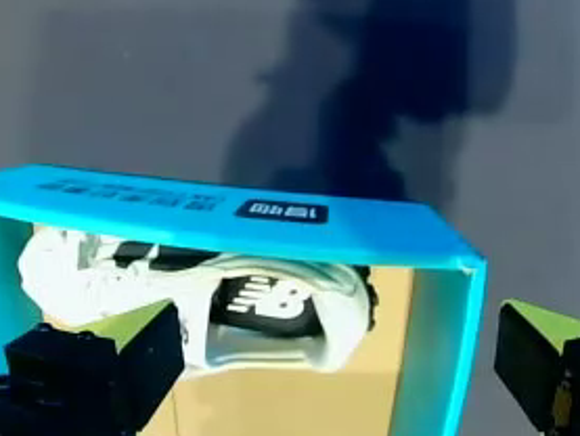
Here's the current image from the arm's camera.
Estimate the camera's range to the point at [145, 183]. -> around 0.340m
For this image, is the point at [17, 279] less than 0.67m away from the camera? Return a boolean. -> true
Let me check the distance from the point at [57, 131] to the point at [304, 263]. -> around 0.262m
